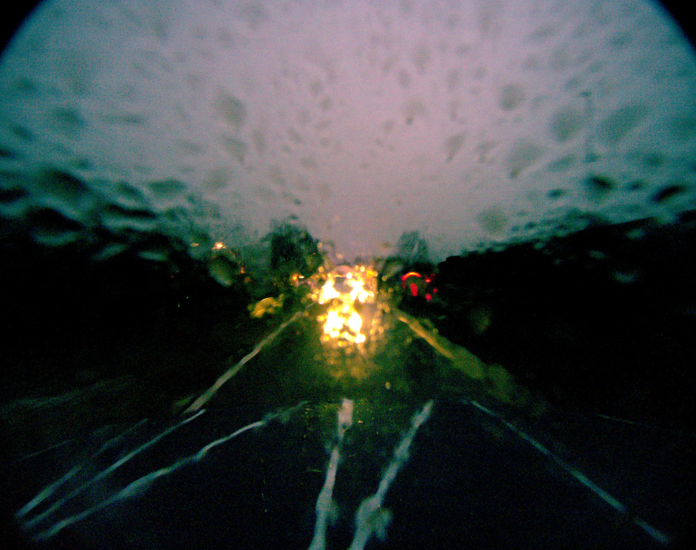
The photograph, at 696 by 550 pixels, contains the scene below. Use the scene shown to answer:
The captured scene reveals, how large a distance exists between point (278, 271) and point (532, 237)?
51.7 feet

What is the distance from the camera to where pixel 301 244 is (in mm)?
22153

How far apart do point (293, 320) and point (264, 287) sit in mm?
2320

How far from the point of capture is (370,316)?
30.8ft

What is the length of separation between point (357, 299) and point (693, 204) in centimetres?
1194

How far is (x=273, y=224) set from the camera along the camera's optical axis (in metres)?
23.8

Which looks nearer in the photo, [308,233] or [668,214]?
[668,214]

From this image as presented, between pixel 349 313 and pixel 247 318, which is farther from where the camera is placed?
pixel 349 313

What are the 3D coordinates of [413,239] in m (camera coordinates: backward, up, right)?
(-11.02, 1.73, 2.91)

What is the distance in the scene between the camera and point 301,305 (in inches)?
544

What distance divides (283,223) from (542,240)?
20.2m

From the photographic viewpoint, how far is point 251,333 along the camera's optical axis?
7.36 meters

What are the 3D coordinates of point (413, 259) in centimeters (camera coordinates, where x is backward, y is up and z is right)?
(-1040, 79, 271)

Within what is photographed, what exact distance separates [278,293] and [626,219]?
1660cm

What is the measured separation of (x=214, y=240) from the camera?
13634 millimetres

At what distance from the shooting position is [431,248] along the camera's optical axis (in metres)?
10.3

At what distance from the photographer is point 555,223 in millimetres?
52141

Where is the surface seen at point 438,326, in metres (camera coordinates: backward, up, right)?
(-6.75, -1.35, 2.45)

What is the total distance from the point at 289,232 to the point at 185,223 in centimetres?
998

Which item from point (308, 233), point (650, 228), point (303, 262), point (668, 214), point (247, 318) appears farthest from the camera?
point (308, 233)

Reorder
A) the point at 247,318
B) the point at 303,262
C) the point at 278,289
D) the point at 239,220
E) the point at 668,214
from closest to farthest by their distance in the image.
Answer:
the point at 247,318
the point at 668,214
the point at 278,289
the point at 239,220
the point at 303,262

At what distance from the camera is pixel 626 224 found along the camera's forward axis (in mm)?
9719

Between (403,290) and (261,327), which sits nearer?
(261,327)
